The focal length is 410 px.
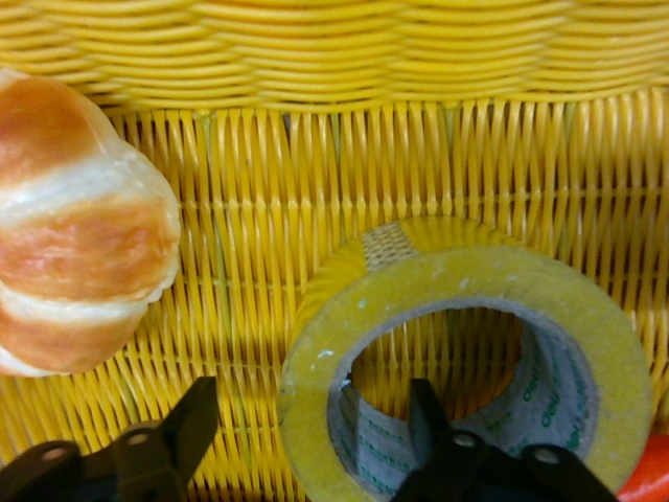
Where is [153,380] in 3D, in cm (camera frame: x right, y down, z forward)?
(-8.0, 5.4, 17.4)

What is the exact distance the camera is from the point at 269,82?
130mm

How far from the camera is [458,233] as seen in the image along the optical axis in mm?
124

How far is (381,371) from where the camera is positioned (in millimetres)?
172

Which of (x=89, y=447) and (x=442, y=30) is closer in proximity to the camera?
(x=442, y=30)

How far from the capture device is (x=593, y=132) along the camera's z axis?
145 millimetres

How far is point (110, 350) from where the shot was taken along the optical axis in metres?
0.13

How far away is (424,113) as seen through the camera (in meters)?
0.15

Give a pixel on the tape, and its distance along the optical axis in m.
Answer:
(465, 360), 0.171 m

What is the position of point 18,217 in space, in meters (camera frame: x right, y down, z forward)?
(-0.084, -0.010, 0.106)

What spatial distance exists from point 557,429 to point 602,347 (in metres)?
0.04

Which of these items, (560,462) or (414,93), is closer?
(560,462)

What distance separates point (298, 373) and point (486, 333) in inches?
3.48

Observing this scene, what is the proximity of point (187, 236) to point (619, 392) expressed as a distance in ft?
0.50

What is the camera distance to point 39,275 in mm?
111

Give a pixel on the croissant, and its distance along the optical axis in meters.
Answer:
(77,224), 0.109 meters

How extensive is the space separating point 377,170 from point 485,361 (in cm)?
9.2

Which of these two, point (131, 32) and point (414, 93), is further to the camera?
point (414, 93)

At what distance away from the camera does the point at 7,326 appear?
121mm
